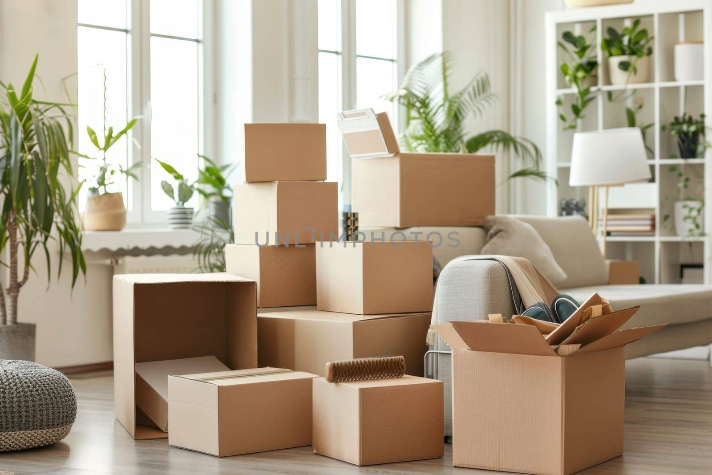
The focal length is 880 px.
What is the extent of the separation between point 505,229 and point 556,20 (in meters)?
2.28

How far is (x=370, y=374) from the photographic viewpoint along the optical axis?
247cm

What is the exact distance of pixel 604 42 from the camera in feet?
17.7

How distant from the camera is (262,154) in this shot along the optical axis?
313 cm

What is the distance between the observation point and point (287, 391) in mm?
2588

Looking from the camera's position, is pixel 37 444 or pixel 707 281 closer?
pixel 37 444

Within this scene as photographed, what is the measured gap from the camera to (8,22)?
383 cm

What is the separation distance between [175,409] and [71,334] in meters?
1.66

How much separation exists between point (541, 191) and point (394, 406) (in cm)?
380

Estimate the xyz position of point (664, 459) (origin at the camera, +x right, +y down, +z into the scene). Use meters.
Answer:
(0.85, 0.61, 2.44)

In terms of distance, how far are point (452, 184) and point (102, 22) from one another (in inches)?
79.3

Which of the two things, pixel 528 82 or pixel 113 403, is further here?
pixel 528 82

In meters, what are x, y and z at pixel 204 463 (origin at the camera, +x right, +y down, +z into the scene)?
(-0.41, 0.62, 2.41)

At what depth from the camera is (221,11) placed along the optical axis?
4.81m

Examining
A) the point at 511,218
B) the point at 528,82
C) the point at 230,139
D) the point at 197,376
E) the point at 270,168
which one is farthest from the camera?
the point at 528,82

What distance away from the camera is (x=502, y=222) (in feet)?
12.5

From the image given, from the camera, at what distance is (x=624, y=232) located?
525 centimetres

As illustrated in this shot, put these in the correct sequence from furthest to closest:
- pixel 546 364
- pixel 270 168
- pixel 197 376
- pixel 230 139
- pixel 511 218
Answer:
pixel 230 139
pixel 511 218
pixel 270 168
pixel 197 376
pixel 546 364

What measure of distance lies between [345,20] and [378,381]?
3396 mm

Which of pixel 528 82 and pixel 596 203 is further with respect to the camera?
pixel 528 82

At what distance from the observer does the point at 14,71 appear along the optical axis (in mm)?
3836

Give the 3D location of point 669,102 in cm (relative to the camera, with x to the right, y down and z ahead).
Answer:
(191, -83, 539)

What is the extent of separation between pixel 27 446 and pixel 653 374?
277cm
